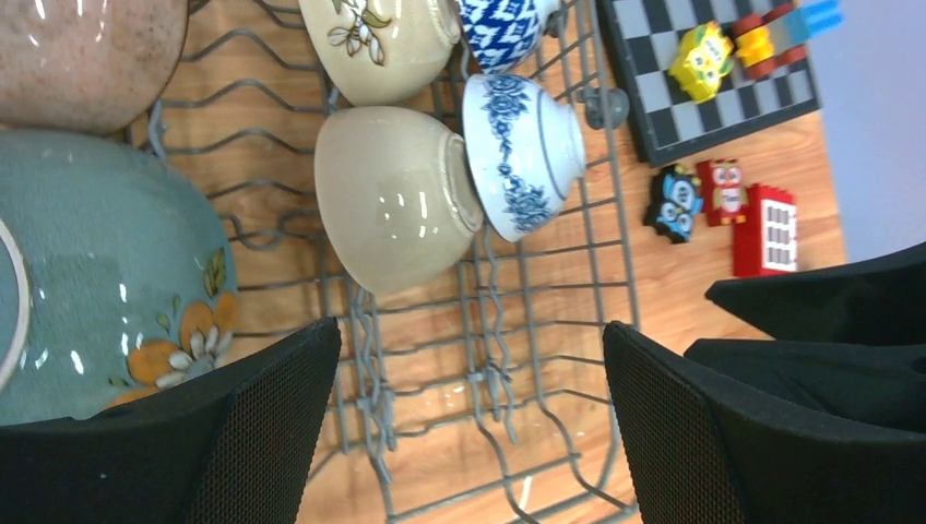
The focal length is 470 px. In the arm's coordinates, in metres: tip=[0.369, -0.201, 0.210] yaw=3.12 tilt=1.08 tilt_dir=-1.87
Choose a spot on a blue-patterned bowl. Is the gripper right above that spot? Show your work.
Blue-patterned bowl: pixel (522, 131)
Going straight down, the gripper lands at: (344, 326)
Gap right in the image ≈ 0.076 m
Gap up in the image ≈ 0.117 m
Image right, in the arm's axes = (cos(yaw), sin(yaw)) = (cos(3.12), sin(3.12)) = (-1.000, 0.022)
Image up, in the arm's axes = (-sin(yaw), cos(yaw)) = (-0.022, -1.000)
Move = gap right × image right + gap up × image up = 0.076 × (-1.000, 0.022) + 0.117 × (-0.022, -1.000) = (-0.079, -0.115) m
Target = tip + move = (0.369, -0.201) + (-0.079, -0.115) = (0.290, -0.316) m
Length of the move = √((-0.079)² + (-0.115)²) = 0.140 m
Lined up (within 0.02 m)? 0.140 ≥ 0.02, so no
